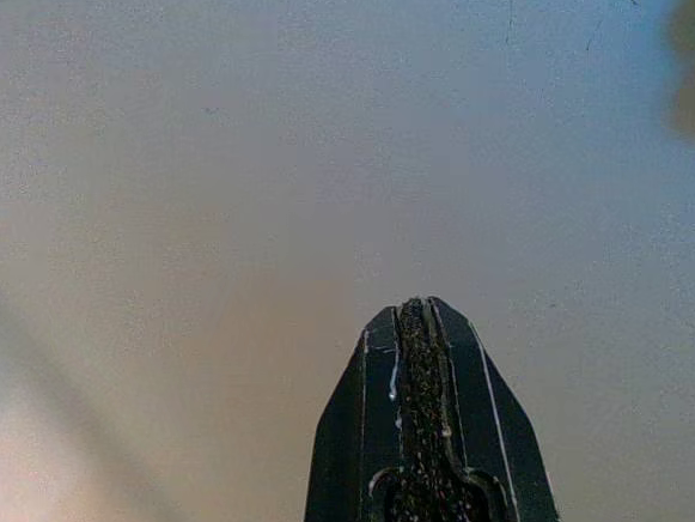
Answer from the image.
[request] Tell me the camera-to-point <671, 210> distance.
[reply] 0.206 m
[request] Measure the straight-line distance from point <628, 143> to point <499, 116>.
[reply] 0.053 m
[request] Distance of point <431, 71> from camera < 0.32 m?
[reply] yep
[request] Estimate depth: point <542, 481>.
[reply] 0.067 m
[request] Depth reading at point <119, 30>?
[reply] 0.253 m
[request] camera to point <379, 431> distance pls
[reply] 0.070 m
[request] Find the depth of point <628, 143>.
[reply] 0.197 m
